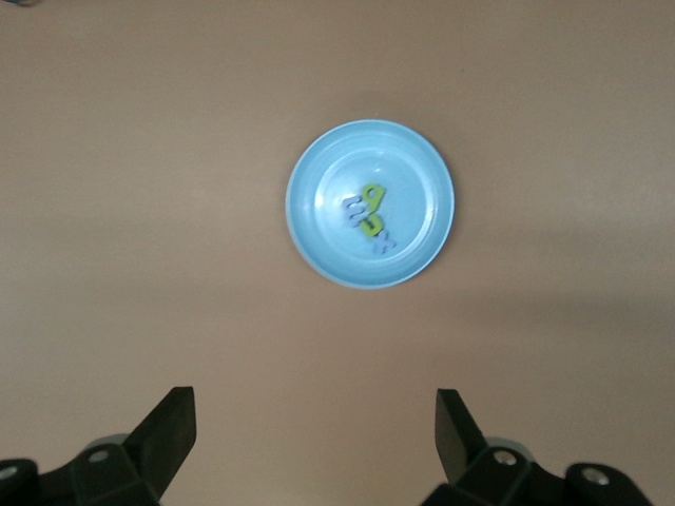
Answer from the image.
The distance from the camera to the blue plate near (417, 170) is 0.49 meters.
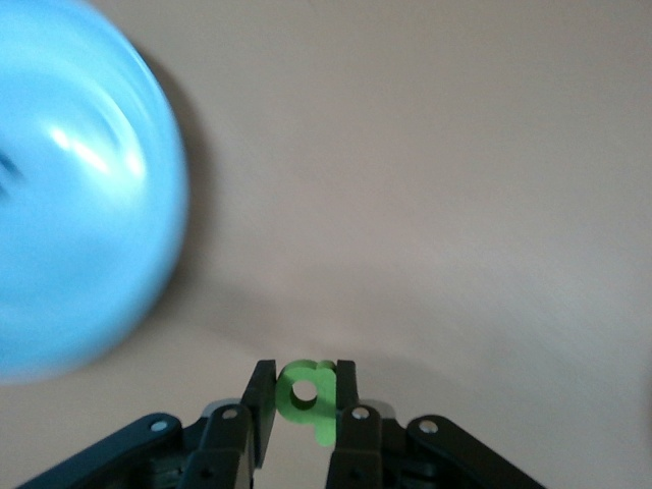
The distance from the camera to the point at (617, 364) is 0.23 meters.
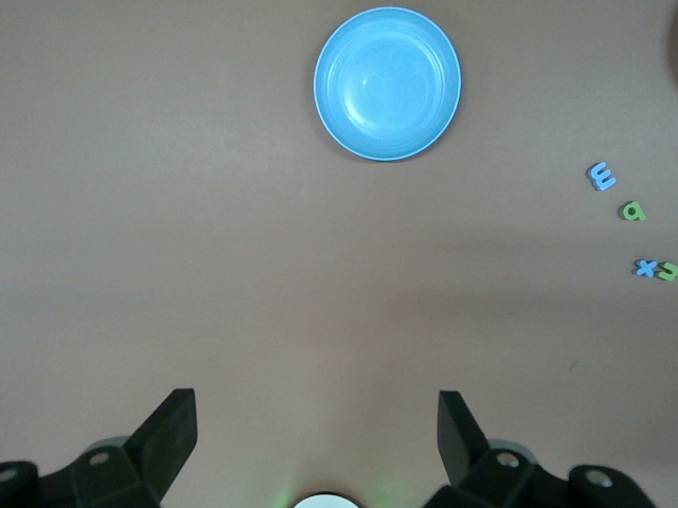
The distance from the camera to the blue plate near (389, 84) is 0.57 meters.
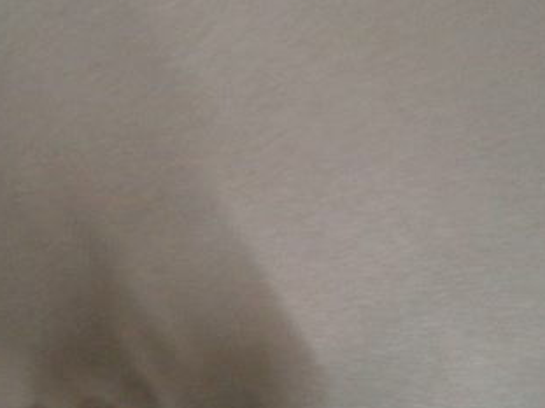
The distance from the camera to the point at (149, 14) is 0.15 meters.
